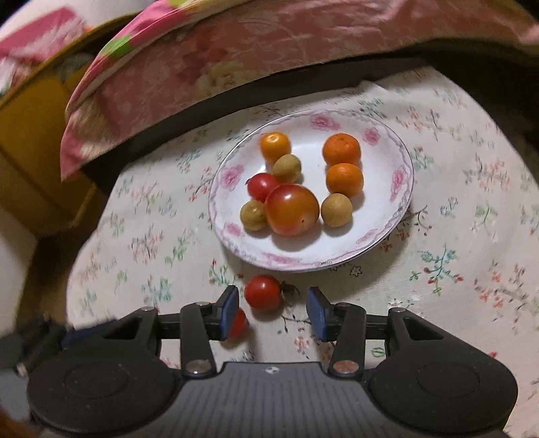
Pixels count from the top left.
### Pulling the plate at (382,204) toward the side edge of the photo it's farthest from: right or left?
left

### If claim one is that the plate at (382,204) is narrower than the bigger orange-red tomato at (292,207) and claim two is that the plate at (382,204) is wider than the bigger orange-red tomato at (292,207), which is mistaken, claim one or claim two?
claim one

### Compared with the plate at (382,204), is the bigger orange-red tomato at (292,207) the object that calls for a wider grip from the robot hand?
no

